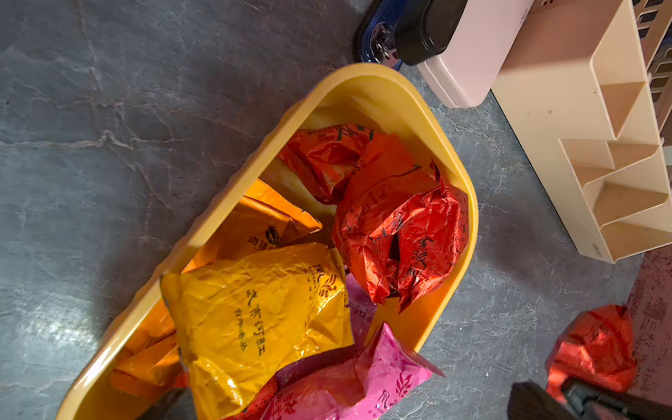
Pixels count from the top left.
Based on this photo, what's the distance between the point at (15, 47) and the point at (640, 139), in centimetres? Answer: Straight line: 47.5 cm.
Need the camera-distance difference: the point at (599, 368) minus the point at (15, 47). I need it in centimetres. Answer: Around 7.5 cm, I think.
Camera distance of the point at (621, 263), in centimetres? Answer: The camera is 56.7 cm from the point at (621, 263).
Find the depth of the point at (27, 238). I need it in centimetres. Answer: 16.8 cm or so.
